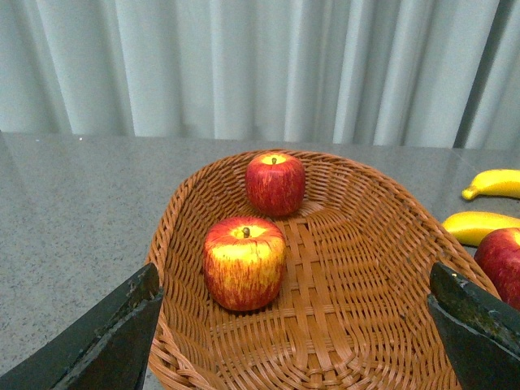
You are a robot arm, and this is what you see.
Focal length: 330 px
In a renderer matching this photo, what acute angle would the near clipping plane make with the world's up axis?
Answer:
29 deg.
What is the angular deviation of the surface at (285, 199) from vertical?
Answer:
2 deg.
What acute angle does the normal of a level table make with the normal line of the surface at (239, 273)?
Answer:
78 deg.
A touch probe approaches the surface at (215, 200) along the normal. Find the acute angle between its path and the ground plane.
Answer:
32 deg.
